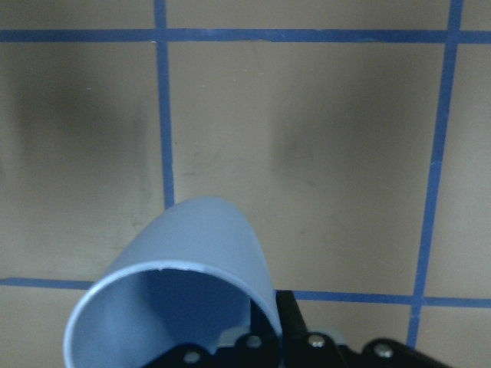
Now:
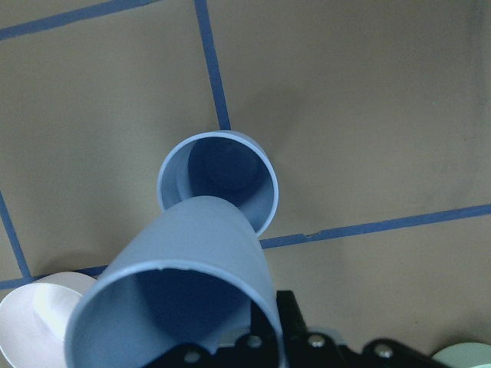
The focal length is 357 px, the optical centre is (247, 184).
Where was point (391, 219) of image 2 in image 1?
[69, 281]
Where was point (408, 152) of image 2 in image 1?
[82, 226]
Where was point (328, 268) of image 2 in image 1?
[16, 312]
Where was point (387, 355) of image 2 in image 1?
on the gripper
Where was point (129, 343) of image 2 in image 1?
moved
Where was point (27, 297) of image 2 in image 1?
out of view
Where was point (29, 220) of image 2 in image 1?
out of view
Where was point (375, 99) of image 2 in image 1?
[53, 173]
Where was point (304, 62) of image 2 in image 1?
out of view
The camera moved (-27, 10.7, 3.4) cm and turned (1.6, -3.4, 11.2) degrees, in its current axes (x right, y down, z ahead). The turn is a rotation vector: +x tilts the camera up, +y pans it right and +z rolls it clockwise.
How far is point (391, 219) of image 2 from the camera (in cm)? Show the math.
In image 1: (69, 281)
Lens distortion: small
With the camera's turn undone = (69, 281) rotated by (-1.6, 3.4, -11.2) degrees = (116, 319)
Disparity in x = 116 - 391 = -275 px
Pixels from centre = 116 - 247 = -131 px
Depth = (focal length × move right - pixels from centre × move ahead) / disparity = (357 × (-27) - (-131) × 3.4) / (-275) = (-9639 - (-445.4)) / (-275) = -9193.6 / (-275) = 33.4 cm
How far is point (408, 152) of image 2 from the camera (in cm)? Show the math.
In image 1: (82, 226)
Lens distortion: small
With the camera's turn undone = (82, 226) rotated by (-1.6, 3.4, -11.2) degrees = (118, 264)
Disparity in x = 118 - 408 = -290 px
Pixels from centre = 118 - 247 = -129 px
Depth = (focal length × move right - pixels from centre × move ahead) / disparity = (357 × (-27) - (-129) × 3.4) / (-290) = (-9639 - (-438.6)) / (-290) = -9200.4 / (-290) = 31.7 cm
